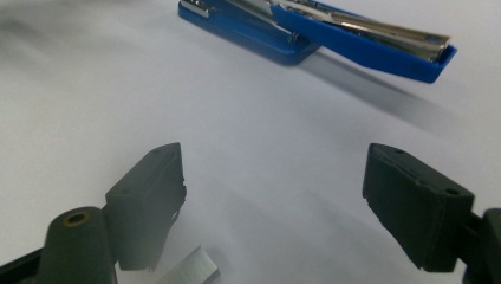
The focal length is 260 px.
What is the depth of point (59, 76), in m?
0.190
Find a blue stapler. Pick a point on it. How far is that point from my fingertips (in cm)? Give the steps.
Where the fingertips would meet: at (270, 156), depth ≈ 11.2 cm
Blue stapler: at (282, 27), depth ≈ 18.4 cm
Ahead = object depth − fingertip depth = 18.4 − 11.2 = 7.2 cm
Right of the fingertips ≈ 1.5 cm
Down from the fingertips ≈ -8.8 cm
Straight-line distance = √(ahead² + right² + down²) = √(7.2² + 1.5² + (-8.8)²) = 11.5 cm
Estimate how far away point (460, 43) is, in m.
0.201
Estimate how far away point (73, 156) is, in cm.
14.6
